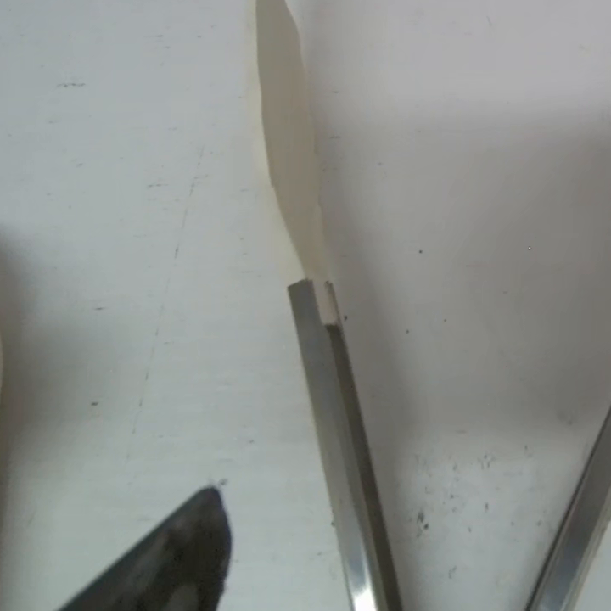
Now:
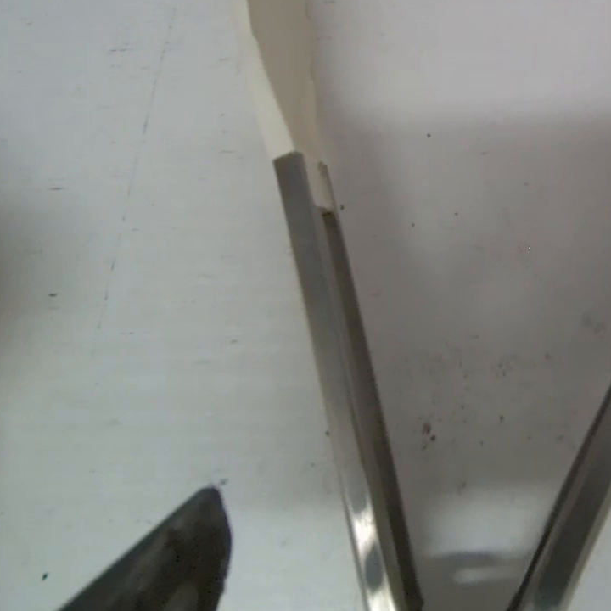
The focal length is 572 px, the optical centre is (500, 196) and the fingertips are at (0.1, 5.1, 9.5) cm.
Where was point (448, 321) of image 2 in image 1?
[438, 418]
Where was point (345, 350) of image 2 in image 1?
[347, 450]
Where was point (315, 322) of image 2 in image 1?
[321, 423]
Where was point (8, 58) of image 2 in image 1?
[60, 195]
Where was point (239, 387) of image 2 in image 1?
[255, 483]
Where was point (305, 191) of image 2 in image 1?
[314, 312]
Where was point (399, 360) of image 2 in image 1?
[395, 456]
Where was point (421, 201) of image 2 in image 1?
[414, 309]
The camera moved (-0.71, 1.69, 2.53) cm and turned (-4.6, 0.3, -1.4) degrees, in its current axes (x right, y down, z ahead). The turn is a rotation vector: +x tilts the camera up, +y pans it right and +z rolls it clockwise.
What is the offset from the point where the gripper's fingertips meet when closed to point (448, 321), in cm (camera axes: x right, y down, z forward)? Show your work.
In image 1: (438, 418)
Lens distortion: small, but non-square pixels can throw off triangulation
Estimated depth ≈ 15.0 cm
Right of the camera ≈ -1.3 cm
Down from the camera ≈ 3.1 cm
Offset = (right, down, depth) − fingertips = (-1.3, 3.1, 15.0) − (0.1, 5.1, 9.5) = (-1.4, -2.0, 5.5) cm
Between the fingers? no
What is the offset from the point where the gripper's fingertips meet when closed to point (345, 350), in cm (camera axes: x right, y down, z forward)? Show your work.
In image 1: (347, 450)
Lens distortion: small, but non-square pixels can throw off triangulation
Estimated depth ≈ 13.6 cm
Right of the camera ≈ -3.7 cm
Down from the camera ≈ 3.4 cm
Offset = (right, down, depth) − fingertips = (-3.7, 3.4, 13.6) − (0.1, 5.1, 9.5) = (-3.8, -1.7, 4.1) cm
Between the fingers? no
